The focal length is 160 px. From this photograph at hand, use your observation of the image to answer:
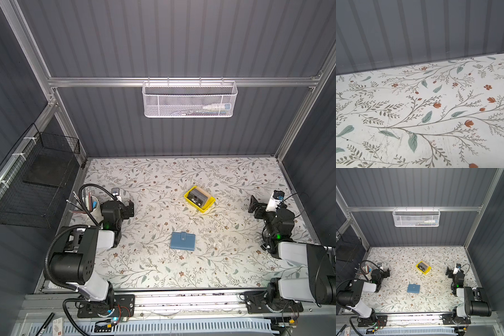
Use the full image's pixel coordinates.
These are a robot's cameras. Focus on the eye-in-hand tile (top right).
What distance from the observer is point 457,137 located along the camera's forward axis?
24.4cm

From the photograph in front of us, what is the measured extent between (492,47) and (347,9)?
0.398 m

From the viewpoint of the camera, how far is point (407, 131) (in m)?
0.270

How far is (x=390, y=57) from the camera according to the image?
0.495 meters

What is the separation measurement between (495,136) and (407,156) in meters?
0.138

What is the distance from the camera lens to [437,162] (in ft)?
0.710

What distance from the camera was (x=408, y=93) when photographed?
1.169 feet

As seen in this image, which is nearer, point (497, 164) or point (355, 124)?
point (497, 164)

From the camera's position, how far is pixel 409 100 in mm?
337

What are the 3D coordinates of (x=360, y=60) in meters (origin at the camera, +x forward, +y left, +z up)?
(0.500, 0.170, 0.061)

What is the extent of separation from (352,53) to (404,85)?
203 millimetres

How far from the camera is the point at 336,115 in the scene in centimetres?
33.1

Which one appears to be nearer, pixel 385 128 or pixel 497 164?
pixel 497 164

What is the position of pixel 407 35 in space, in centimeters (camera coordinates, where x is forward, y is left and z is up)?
(46.4, 3.1, 12.2)

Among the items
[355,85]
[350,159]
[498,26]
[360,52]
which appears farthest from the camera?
[360,52]

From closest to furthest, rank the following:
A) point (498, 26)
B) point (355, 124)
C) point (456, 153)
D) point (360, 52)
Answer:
1. point (456, 153)
2. point (355, 124)
3. point (498, 26)
4. point (360, 52)

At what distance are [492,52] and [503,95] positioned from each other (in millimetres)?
216

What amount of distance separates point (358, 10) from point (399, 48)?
12.6 cm

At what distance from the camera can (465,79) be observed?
1.214 ft

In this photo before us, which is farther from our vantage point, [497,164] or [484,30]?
[484,30]

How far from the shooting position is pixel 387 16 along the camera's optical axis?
443mm

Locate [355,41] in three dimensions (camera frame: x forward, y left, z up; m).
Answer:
(0.474, 0.174, 0.103)
